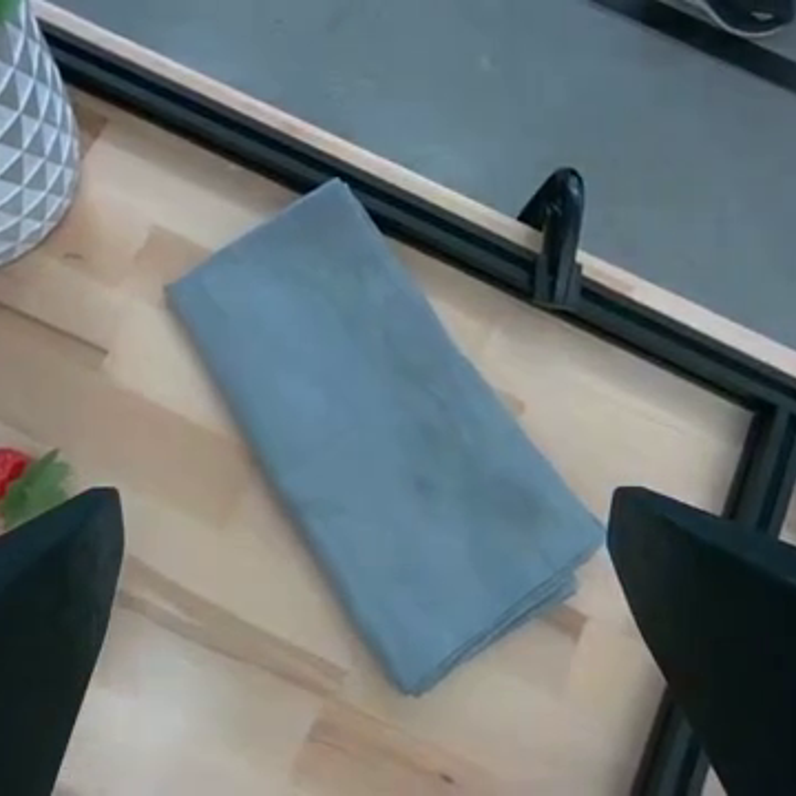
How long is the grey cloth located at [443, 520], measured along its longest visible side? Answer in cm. 23.5cm
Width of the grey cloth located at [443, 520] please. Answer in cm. 11.9cm
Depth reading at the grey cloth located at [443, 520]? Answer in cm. 36.0cm
